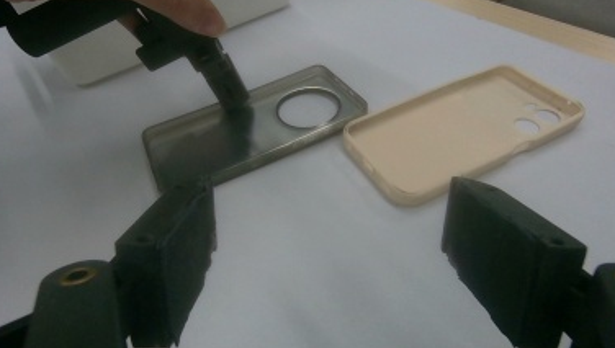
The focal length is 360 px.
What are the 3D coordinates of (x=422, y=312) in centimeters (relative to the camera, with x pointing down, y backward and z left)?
(7.1, -18.2, -5.9)

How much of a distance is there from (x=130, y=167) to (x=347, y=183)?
0.527ft

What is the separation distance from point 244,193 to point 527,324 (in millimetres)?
189

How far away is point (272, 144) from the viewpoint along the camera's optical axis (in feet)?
0.88

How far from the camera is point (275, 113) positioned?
29.3 centimetres

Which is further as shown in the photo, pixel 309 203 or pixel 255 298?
pixel 309 203

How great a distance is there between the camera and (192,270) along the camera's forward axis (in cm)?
7.9

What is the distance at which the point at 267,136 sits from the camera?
27.5 centimetres

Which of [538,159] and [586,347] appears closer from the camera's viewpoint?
[586,347]

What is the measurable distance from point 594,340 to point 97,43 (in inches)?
14.90

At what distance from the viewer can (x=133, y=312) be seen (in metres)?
0.07

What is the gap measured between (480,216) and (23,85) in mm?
425

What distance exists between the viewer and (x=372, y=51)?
1.154ft

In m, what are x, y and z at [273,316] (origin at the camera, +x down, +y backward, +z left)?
(0.074, -0.184, 0.017)

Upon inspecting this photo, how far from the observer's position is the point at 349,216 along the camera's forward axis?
22.3 cm

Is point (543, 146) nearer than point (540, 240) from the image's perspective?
No

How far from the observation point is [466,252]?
90mm

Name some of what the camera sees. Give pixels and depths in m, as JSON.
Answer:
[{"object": "beige case", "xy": [457, 126], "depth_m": 0.271}]
